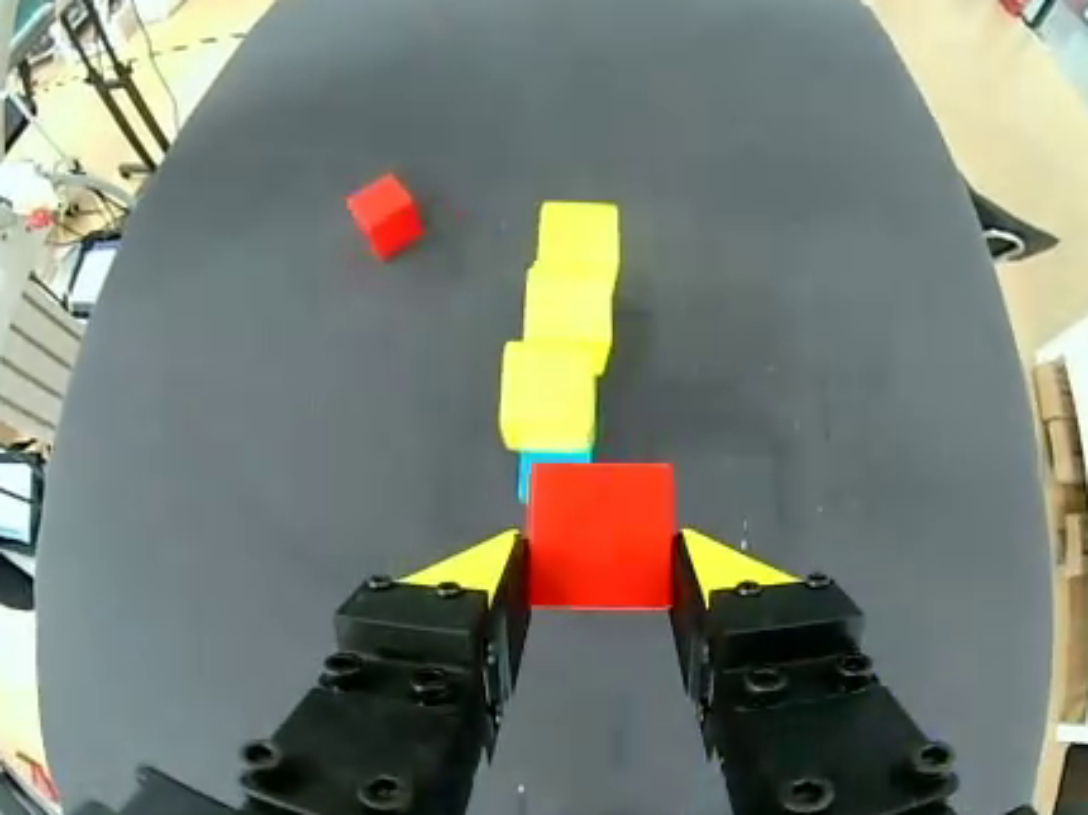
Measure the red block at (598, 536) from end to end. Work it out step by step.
Real size ≈ 3.1 cm
Endpoints: (527, 536), (674, 536)
Apparent size = 674 − 527 = 147 px
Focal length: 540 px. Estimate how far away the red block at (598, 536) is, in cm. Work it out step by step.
Depth = focal length × real size ÷ apparent size = 540 × 3.1 ÷ 147 = 11.4 cm
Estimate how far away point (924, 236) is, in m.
0.338
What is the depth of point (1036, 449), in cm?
27.6
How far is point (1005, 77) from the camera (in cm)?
199.0
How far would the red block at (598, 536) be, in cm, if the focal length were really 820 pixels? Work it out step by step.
Depth = focal length × real size ÷ apparent size = 820 × 3.1 ÷ 147 = 17.3 cm
